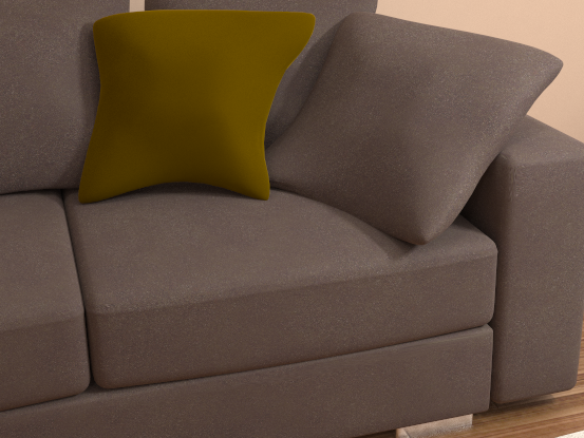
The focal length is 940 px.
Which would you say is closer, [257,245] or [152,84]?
[257,245]

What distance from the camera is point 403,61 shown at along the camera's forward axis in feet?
8.12

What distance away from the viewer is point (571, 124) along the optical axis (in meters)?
4.02

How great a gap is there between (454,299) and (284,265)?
45 centimetres

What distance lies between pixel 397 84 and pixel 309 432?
92 centimetres

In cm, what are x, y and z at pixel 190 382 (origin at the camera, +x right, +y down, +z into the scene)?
(-24, 39, 224)

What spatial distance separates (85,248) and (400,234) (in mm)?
783

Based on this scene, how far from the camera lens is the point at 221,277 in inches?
85.7

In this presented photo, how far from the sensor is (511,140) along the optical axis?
2402 mm

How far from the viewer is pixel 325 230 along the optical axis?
2373 mm

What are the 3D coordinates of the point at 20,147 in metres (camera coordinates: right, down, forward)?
(-0.76, -0.20, 2.61)

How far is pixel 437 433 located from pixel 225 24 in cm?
126

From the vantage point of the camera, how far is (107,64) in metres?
2.62

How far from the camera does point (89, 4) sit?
2.77 m

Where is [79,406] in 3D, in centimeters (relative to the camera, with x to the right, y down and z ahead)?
(-49, 43, 217)

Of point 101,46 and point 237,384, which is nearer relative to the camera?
point 237,384

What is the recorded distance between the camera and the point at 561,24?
3.83 m

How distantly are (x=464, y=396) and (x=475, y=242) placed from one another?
0.43 m

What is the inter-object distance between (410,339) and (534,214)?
17.3 inches

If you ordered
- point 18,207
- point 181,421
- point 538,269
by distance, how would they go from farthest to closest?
point 18,207 > point 538,269 > point 181,421

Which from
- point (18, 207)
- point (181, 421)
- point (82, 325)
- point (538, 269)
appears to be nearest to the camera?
point (82, 325)

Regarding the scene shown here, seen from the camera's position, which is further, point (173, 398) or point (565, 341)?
point (565, 341)

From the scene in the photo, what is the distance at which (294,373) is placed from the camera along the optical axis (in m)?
2.31
